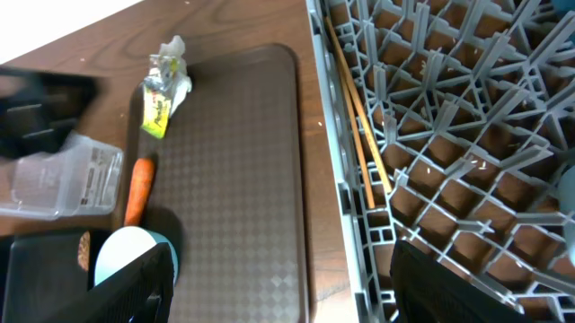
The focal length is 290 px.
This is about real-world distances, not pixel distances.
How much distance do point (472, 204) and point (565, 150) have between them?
96mm

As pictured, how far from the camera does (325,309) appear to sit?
0.344 meters

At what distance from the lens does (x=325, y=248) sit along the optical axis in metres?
0.357

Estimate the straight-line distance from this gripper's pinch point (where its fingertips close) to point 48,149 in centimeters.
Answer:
25.1

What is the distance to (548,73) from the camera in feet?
0.984

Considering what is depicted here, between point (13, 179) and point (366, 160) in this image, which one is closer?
point (366, 160)

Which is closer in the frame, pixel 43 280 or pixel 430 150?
pixel 430 150

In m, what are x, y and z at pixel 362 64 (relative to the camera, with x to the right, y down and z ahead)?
(0.100, -0.124, 0.375)

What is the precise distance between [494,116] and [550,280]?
6.27 inches

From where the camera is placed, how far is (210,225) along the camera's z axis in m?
0.415

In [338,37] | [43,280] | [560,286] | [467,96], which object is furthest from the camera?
[43,280]

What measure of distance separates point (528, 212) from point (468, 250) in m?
0.067

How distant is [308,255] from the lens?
0.363 m

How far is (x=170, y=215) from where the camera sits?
44.2cm

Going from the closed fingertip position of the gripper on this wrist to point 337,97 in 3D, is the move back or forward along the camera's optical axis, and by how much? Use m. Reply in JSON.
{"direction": "forward", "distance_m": 0.227}

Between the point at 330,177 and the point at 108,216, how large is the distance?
0.378 m

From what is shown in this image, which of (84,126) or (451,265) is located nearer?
(451,265)

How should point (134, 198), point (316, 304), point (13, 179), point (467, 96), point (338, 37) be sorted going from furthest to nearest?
point (13, 179) > point (134, 198) > point (338, 37) > point (316, 304) > point (467, 96)

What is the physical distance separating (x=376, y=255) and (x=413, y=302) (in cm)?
25.9

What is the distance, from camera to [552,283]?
261mm

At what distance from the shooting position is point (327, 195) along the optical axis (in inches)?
14.56

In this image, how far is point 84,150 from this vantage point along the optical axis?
1.398 feet

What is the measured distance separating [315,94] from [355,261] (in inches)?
9.23

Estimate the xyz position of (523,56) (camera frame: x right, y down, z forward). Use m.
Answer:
(0.255, -0.111, 0.308)

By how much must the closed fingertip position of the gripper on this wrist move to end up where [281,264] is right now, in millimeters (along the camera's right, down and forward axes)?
(-4, 98, 275)

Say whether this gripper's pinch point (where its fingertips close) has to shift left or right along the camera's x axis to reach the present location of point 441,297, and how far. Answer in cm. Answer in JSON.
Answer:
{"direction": "right", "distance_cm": 4.0}

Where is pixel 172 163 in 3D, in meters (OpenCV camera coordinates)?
(-0.176, 0.006, 0.460)
